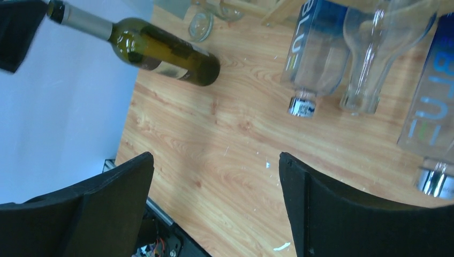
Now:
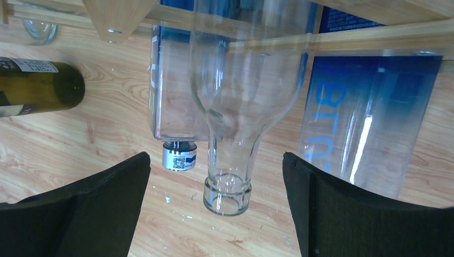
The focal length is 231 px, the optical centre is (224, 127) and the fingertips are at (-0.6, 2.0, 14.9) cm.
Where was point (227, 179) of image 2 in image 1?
[363, 89]
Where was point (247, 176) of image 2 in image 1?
[377, 89]
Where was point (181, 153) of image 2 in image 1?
[306, 101]
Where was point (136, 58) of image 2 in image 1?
[266, 50]
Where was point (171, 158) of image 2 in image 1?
[297, 105]
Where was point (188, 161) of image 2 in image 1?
[309, 110]
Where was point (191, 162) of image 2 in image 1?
[311, 112]
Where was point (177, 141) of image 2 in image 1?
[305, 92]
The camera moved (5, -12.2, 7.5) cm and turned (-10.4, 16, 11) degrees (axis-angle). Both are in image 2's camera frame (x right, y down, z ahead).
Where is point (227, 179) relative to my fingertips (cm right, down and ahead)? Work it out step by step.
In image 1: (363, 89)
Lens distortion: small
With the camera's turn undone = (363, 89) rotated by (10.4, -16, -11) degrees = (278, 32)
Parallax in y = 32 - 179 = -147 px
Pixels from centre = 32 - 127 = -95 px
Depth = (focal length * move down - pixels from centre * move ahead) / parallax = (231 * (-12.2) - (-95) * 7.5) / (-147) = (-2818.2 - (-712.5)) / (-147) = -2105.7 / (-147) = 14.3 cm
Right of the camera = (x - centre x) * depth / focal length = (227 - 224) * 14.3 / 231 = 0.2 cm
Down from the camera = (y - centre y) * depth / focal length = (179 - 127) * 14.3 / 231 = 3.2 cm
Offset = (right, down, depth) - fingertips = (0.2, 3.2, 14.3) - (-0.6, 2.0, 14.9) = (0.8, 1.2, -0.6) cm
Would the fingertips close on that exact spot? yes
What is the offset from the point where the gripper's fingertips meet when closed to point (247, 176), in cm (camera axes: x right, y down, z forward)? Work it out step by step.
In image 1: (377, 89)
Lens distortion: small
With the camera's turn undone = (377, 89) rotated by (10.4, -16, -11) degrees = (290, 31)
Parallax in y = 31 - 176 = -145 px
Pixels from centre = 31 - 127 = -96 px
Depth = (focal length * move down - pixels from centre * move ahead) / parallax = (231 * (-12.2) - (-96) * 7.5) / (-145) = (-2818.2 - (-720)) / (-145) = -2098.2 / (-145) = 14.5 cm
Right of the camera = (x - centre x) * depth / focal length = (247 - 224) * 14.5 / 231 = 1.4 cm
Down from the camera = (y - centre y) * depth / focal length = (176 - 127) * 14.5 / 231 = 3.1 cm
Offset = (right, down, depth) - fingertips = (1.4, 3.1, 14.5) - (-0.6, 2.0, 14.9) = (2.0, 1.1, -0.4) cm
Would the fingertips close on that exact spot? maybe
